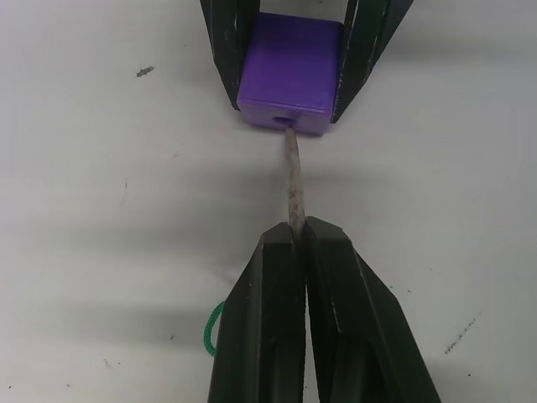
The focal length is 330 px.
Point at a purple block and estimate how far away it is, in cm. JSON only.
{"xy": [289, 70], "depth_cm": 10.3}
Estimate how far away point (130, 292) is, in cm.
12.2
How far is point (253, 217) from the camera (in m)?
0.121
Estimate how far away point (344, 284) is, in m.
0.065
